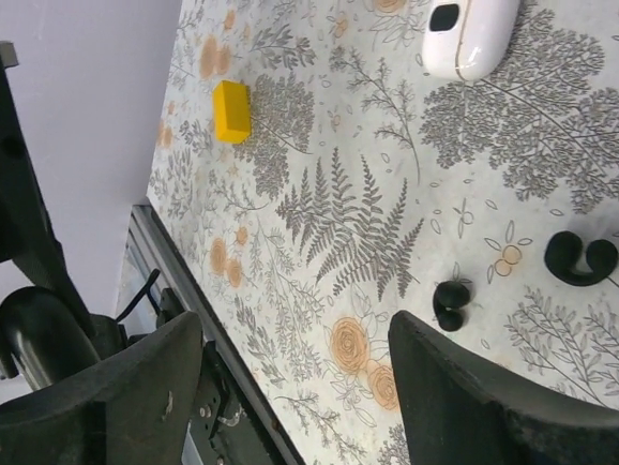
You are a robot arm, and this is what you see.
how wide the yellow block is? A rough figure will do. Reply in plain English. About 3 cm, judging by the image.
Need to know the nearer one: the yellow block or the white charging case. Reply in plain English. It looks like the white charging case is nearer.
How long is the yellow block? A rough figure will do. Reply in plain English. around 6 cm
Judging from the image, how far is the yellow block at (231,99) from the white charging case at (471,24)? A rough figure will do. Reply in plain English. It's about 26 cm.
